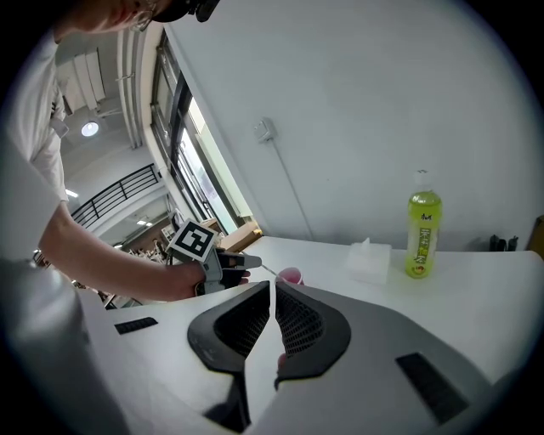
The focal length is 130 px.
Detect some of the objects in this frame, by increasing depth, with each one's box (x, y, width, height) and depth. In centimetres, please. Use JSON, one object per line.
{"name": "white tissue pack", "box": [346, 238, 45, 47], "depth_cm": 24.1}
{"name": "pink cup", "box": [276, 267, 28, 18], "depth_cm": 30.8}
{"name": "white power plug", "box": [253, 118, 23, 26], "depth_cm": 46.9}
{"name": "cardboard box", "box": [220, 223, 42, 30], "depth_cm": 79.1}
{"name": "cardboard box", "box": [201, 218, 21, 15], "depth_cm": 149.8}

